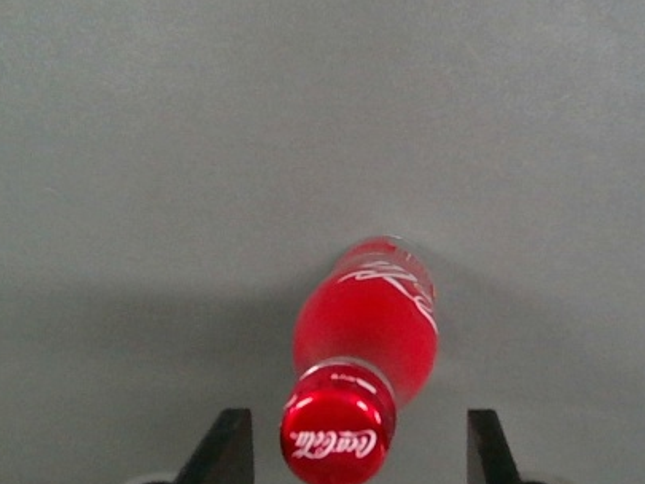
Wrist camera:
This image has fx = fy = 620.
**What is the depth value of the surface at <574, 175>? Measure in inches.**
11.9

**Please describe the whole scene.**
A red bottle with white Coca-Cola lettering is seen from its cap end against a plain grey surface. Two dark gripper fingers extend into view from the bottom edge, one on either side of the bottle's cap. Soft shadows fall on the surface around the bottle.

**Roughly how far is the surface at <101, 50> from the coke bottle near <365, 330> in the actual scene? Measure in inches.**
9.2

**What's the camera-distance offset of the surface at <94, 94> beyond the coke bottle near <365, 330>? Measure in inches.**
6.0

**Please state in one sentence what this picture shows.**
The picture shows a red Coca-Cola bottle on a plain grey surface, with two dark gripper fingers visible at the bottom edge.

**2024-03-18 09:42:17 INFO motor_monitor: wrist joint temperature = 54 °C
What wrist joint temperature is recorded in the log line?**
54 °C

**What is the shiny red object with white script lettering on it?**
It is a Coca-Cola bottle.

